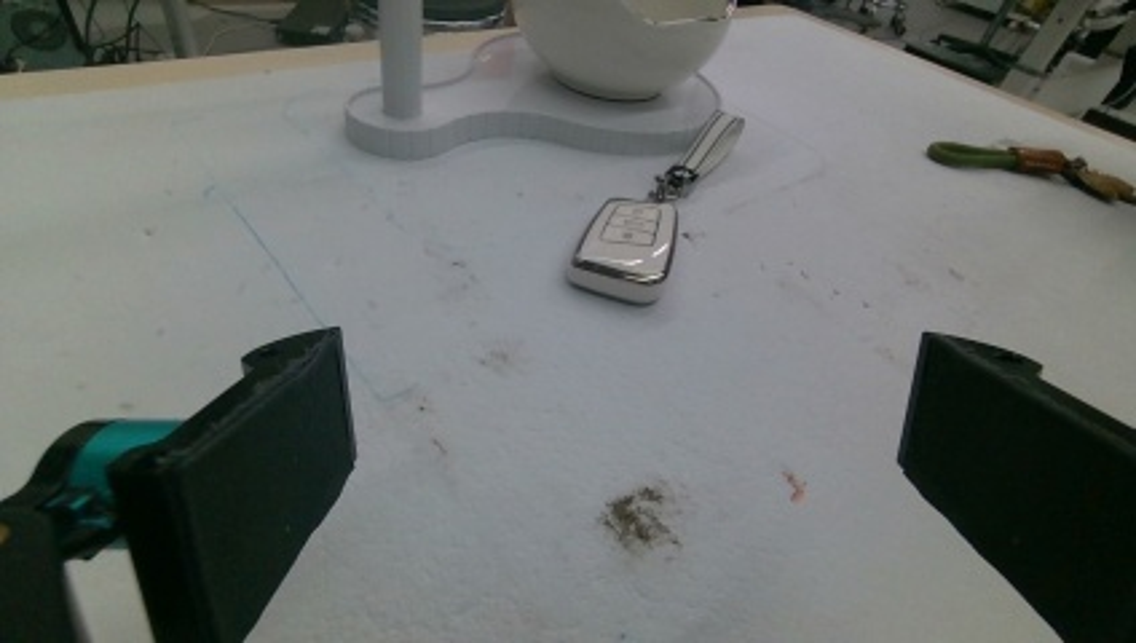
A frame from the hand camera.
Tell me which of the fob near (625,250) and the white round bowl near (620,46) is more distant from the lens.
white round bowl
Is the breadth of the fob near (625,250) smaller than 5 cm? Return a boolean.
True
